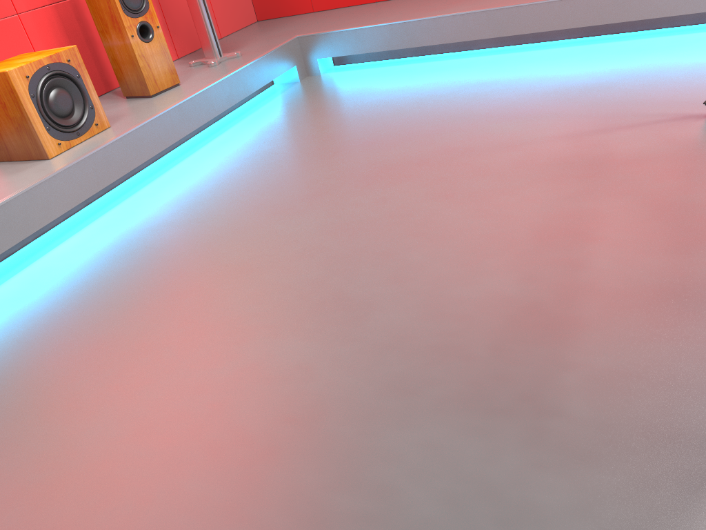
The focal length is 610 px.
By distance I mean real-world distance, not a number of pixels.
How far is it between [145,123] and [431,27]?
1.68 meters

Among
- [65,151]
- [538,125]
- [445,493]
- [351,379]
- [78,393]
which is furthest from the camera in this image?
[65,151]

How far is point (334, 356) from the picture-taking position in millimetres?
1416

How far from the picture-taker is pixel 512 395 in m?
1.19

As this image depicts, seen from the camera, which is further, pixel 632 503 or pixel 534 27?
pixel 534 27

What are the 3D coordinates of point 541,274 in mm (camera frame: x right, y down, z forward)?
(469, 23, 1520)

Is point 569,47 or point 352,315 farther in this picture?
point 569,47

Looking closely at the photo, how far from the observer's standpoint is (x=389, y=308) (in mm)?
1530

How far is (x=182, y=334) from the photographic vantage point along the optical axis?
5.34 ft

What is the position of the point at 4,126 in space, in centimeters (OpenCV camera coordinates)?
(-141, -56, 247)

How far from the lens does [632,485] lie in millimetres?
977

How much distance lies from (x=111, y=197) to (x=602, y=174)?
2.01m

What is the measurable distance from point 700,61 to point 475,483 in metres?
2.36

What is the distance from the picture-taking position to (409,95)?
3061 millimetres

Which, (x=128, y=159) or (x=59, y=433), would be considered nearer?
(x=59, y=433)

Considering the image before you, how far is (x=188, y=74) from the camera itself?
135 inches

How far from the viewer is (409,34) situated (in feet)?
11.4

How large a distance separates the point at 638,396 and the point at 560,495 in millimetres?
270

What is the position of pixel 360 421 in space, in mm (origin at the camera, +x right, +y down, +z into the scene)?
(14, 312, 1222)

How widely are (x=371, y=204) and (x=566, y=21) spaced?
5.89 feet

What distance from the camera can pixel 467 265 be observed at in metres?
1.62

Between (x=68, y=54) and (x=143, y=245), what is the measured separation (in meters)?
0.97

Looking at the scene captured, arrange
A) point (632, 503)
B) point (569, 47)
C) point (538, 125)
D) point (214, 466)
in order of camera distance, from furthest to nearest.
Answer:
point (569, 47)
point (538, 125)
point (214, 466)
point (632, 503)
